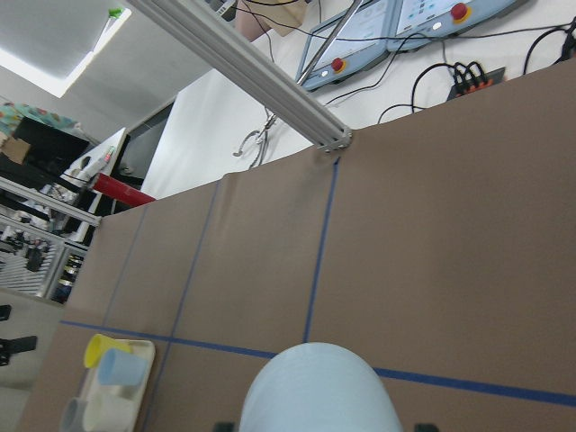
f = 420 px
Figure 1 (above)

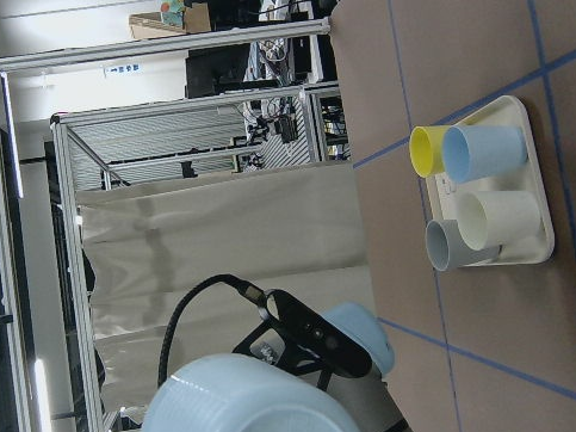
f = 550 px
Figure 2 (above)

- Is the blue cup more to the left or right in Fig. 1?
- left
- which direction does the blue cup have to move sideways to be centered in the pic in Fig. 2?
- left
